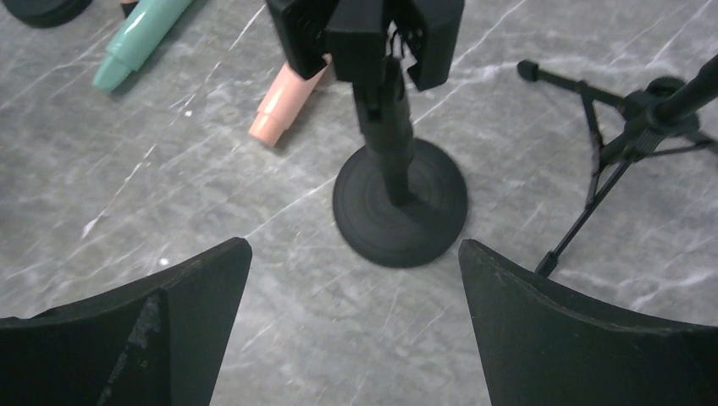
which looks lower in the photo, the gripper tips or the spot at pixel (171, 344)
the spot at pixel (171, 344)
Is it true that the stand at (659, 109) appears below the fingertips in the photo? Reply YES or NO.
NO
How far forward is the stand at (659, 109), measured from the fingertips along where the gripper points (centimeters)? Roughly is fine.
9 centimeters
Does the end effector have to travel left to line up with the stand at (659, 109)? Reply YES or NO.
NO
